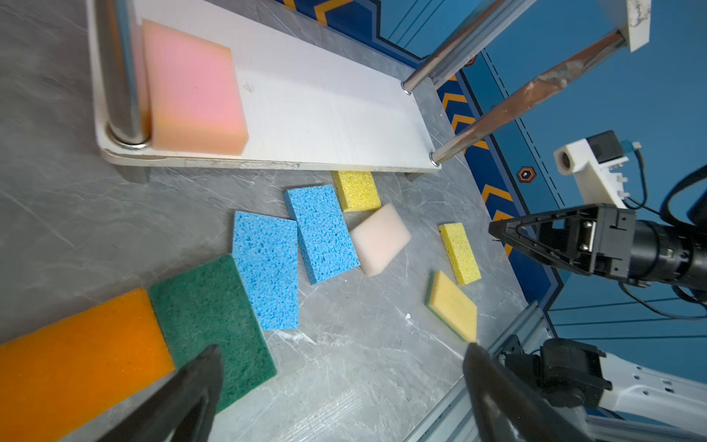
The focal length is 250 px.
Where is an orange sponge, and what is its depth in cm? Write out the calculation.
Location: (87, 361)
Endpoints: (55, 323), (94, 417)
Apparent span = sqrt((94 - 55)**2 + (417 - 323)**2) = 102 px
True span ~ 6.7 cm
Distance from the camera = focal length * true span / apparent span = 250 * 6.7 / 102 = 16.4 cm
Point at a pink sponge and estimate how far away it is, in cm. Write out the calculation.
Location: (195, 98)
Endpoints: (191, 35), (201, 152)
Apparent span = sqrt((201 - 191)**2 + (152 - 35)**2) = 117 px
True span ~ 10.3 cm
Distance from the camera = focal length * true span / apparent span = 250 * 10.3 / 117 = 22.0 cm
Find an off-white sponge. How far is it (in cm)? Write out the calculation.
Location: (381, 237)
Endpoints: (364, 220), (393, 258)
Apparent span = sqrt((393 - 364)**2 + (258 - 220)**2) = 48 px
True span ~ 7.2 cm
Distance from the camera = focal length * true span / apparent span = 250 * 7.2 / 48 = 37.5 cm
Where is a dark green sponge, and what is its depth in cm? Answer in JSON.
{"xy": [204, 314], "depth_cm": 22.1}
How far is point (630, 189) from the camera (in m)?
0.564
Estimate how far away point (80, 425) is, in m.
0.165
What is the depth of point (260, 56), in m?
0.313
